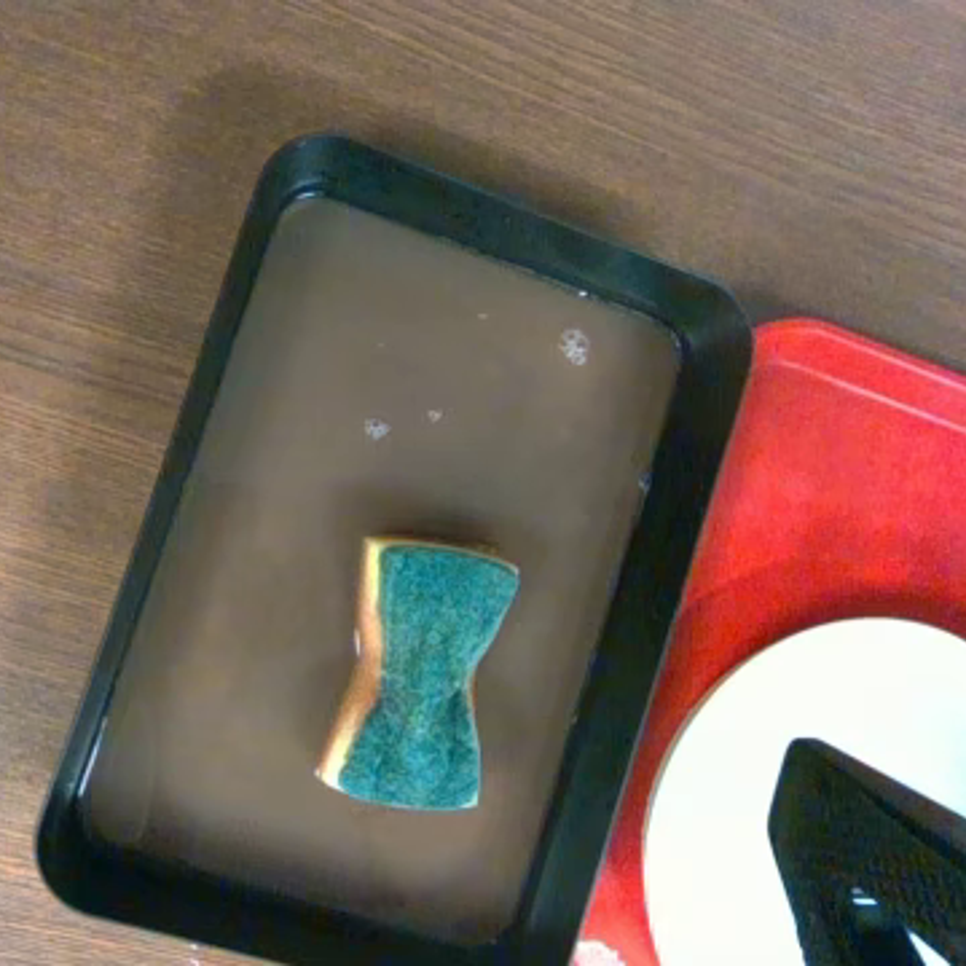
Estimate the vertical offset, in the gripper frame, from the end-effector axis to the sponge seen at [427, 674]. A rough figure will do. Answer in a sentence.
The up/down offset of the sponge seen at [427, 674] from the tool axis, in the gripper's frame, is 12 centimeters down.

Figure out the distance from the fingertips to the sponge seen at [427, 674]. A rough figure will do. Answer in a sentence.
The sponge seen at [427, 674] sits 21 centimeters from the gripper's fingertips.

